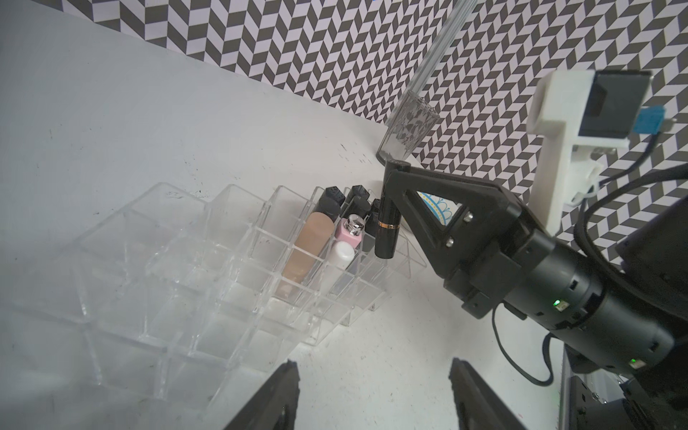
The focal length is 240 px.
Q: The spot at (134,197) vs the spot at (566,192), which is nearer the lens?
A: the spot at (566,192)
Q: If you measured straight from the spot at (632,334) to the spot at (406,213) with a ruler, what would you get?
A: roughly 15.7cm
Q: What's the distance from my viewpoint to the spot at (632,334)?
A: roughly 14.9cm
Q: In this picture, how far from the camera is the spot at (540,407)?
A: roughly 32.5cm
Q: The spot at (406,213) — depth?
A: roughly 18.6cm
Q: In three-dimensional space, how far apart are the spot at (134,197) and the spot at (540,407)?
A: roughly 51.4cm
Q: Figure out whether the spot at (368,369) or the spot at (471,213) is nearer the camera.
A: the spot at (471,213)
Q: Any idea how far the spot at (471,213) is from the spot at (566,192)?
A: roughly 5.7cm
